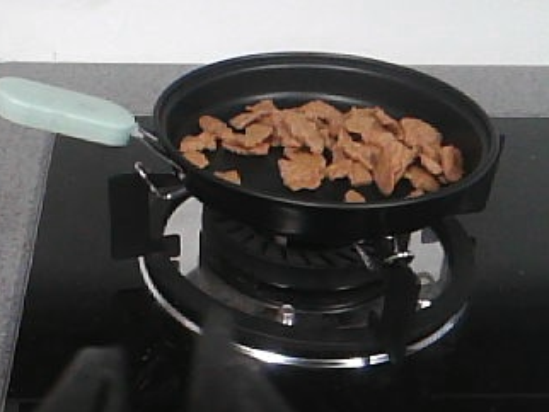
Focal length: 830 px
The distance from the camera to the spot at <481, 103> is 66.3 cm.
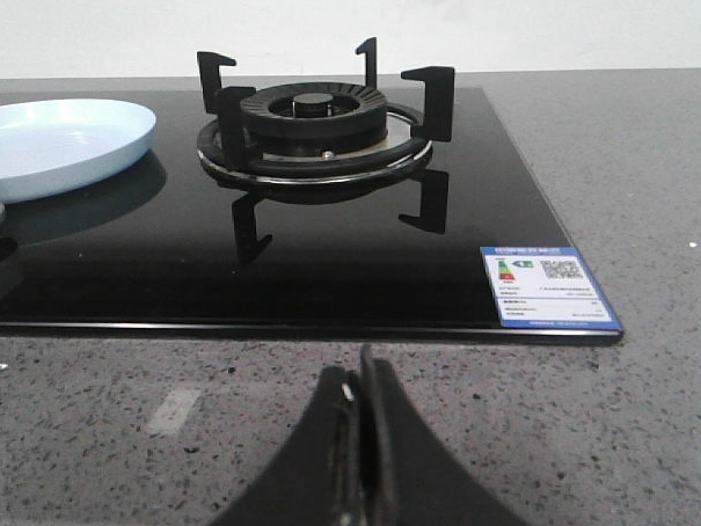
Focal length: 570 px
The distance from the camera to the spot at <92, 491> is 17.7 cm.
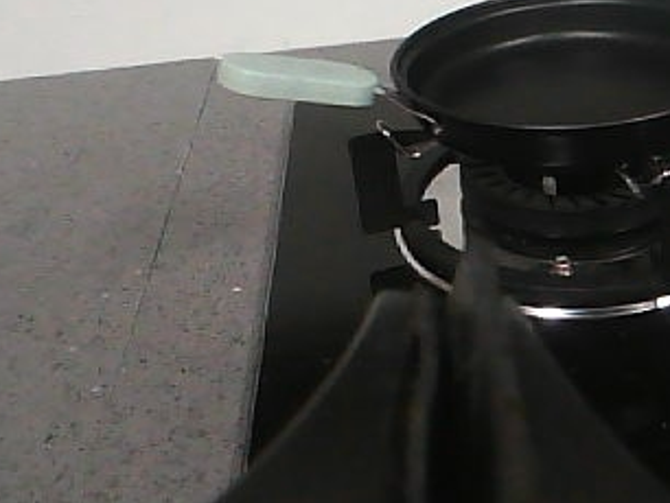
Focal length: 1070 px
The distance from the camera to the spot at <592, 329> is 43.9 cm.
